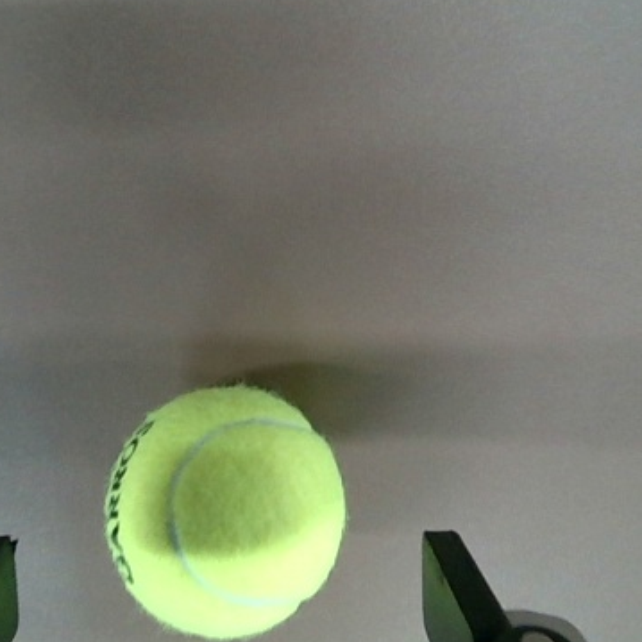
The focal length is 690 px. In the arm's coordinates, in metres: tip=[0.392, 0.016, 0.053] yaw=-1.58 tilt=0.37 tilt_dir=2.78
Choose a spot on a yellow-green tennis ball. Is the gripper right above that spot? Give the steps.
Yellow-green tennis ball: pixel (228, 492)
Spot straight below the gripper: (220, 541)
Gap right in the picture ~ 0.001 m
Gap up in the picture ~ 0.009 m
Picture right, in the arm's axes = (cos(yaw), sin(yaw)) = (cos(-1.58), sin(-1.58)) = (-0.009, -1.000)
Picture up, in the arm's axes = (-sin(yaw), cos(yaw)) = (1.000, -0.009)
Move = gap right * picture right + gap up * picture up = 0.001 * (-0.009, -1.000) + 0.009 * (1.000, -0.009) = (0.009, -0.001) m
Target = tip + move = (0.392, 0.016) + (0.009, -0.001) = (0.401, 0.015) m
Distance to move = sqrt(0.009**2 + (-0.001)**2) = 0.009 m
Lined up (within 0.02 m)? 0.009 < 0.02, so yes
